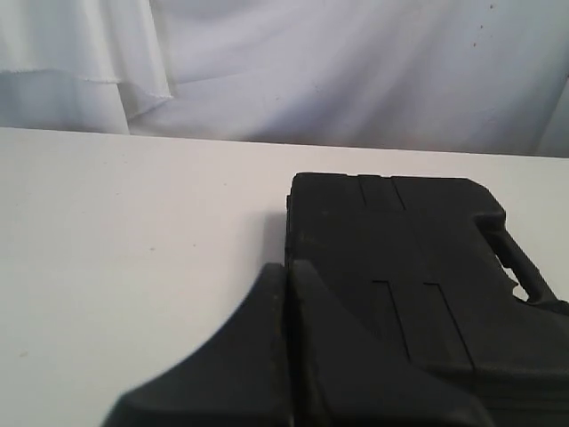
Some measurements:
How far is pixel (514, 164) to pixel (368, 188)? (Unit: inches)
13.2 inches
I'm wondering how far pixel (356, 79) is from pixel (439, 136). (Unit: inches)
8.5 inches
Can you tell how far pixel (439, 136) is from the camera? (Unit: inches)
35.2 inches
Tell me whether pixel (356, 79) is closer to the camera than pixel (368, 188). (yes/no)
no
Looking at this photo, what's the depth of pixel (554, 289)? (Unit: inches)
16.6 inches
